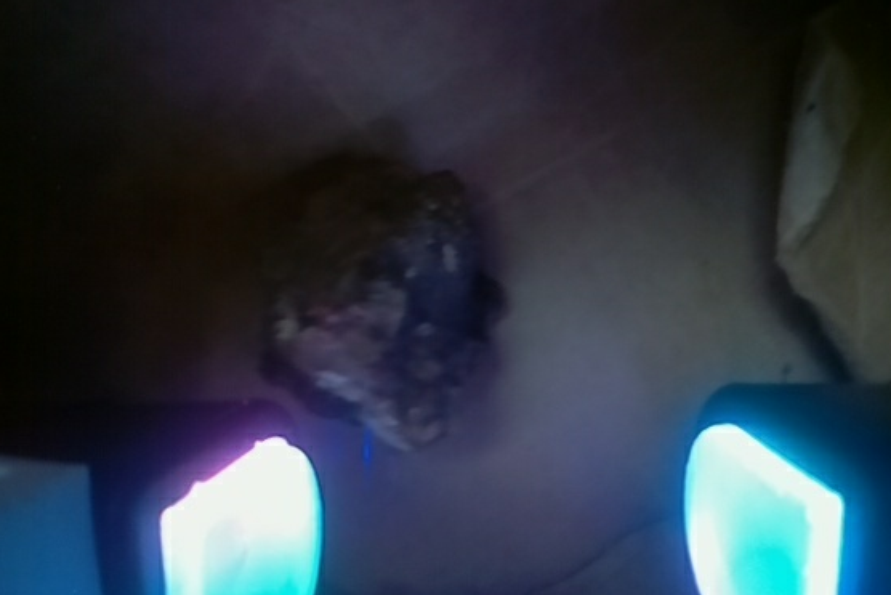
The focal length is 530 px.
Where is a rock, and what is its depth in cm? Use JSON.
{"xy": [382, 300], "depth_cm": 6.4}
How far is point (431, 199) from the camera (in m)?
0.071
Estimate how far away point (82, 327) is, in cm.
8.5
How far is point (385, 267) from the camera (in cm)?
6.5
